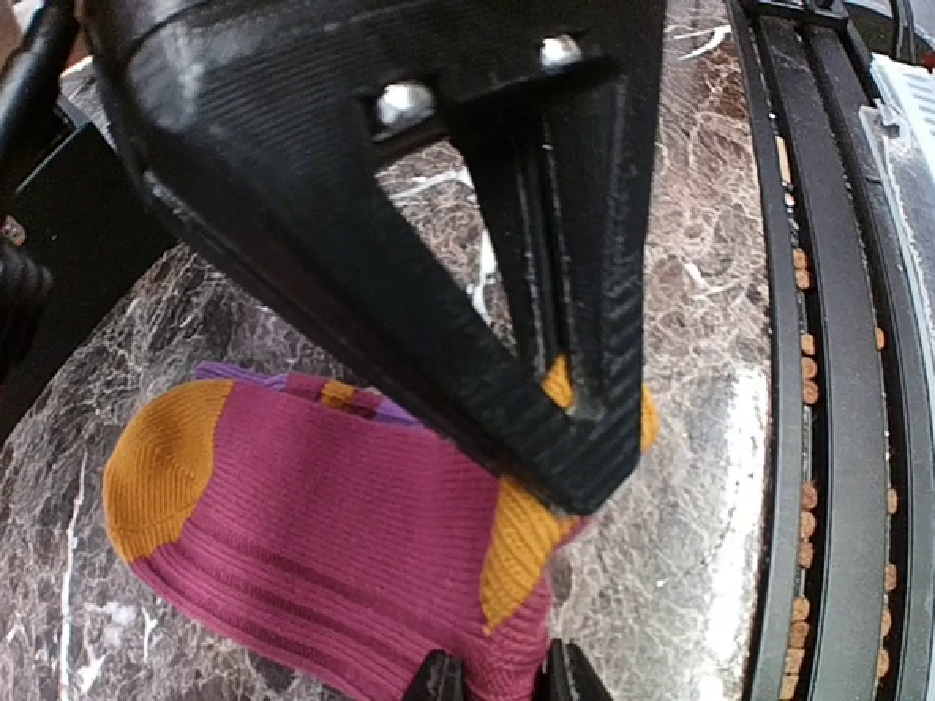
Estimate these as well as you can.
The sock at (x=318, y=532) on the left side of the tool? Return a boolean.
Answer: true
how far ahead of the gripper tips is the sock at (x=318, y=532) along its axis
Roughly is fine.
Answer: around 5 cm
